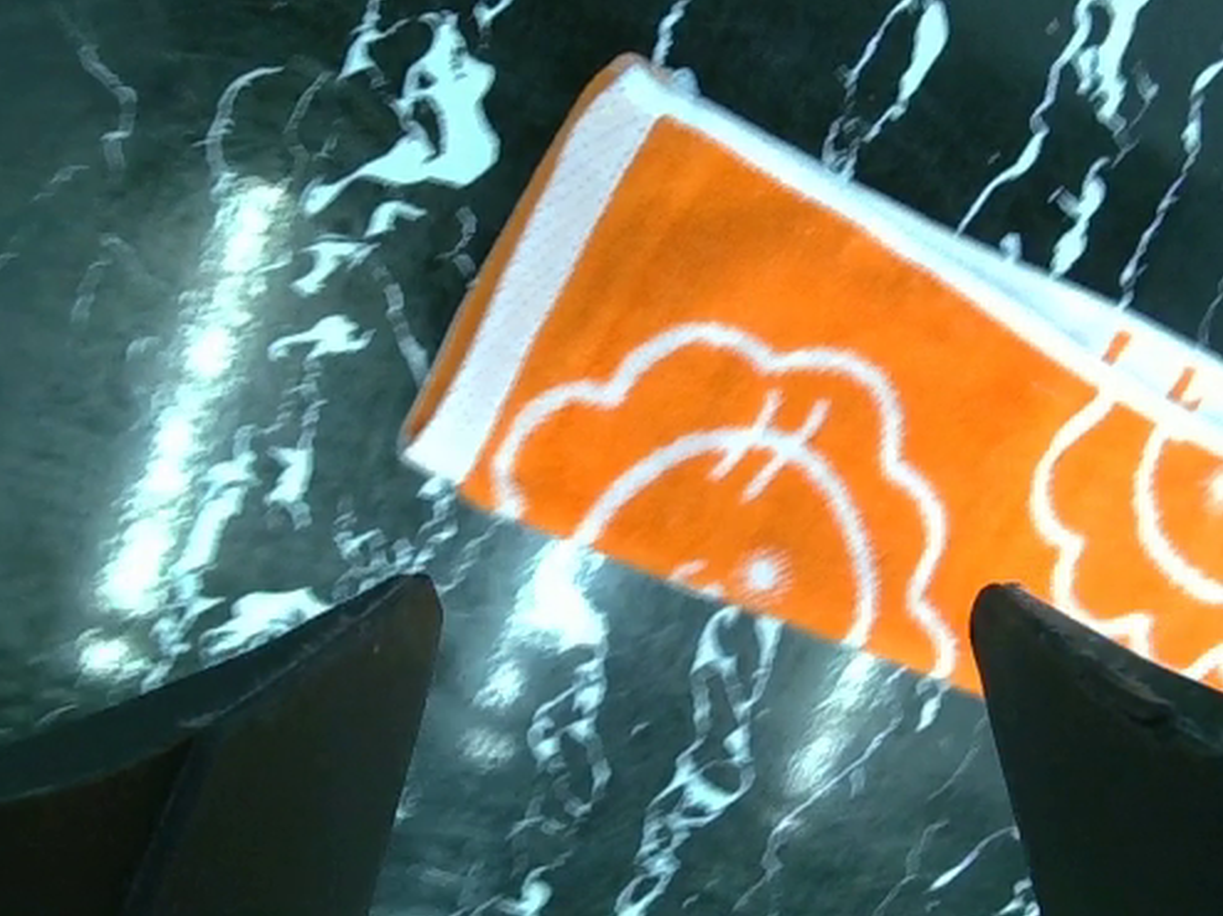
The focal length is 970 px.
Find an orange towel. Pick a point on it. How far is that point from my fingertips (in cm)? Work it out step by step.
Where the fingertips would meet: at (704, 605), depth ≈ 14.9 cm
Orange towel: at (731, 372), depth ≈ 26.6 cm
Forward = object depth - fingertip depth = 26.6 - 14.9 = 11.7 cm
Right of the fingertips ≈ 0.6 cm
Down from the fingertips ≈ -4.9 cm
Total distance = √(forward² + right² + down²) = √(11.7² + 0.6² + (-4.9)²) = 12.7 cm
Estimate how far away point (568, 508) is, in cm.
26.7
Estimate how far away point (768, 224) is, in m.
0.256
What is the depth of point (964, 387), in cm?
28.6
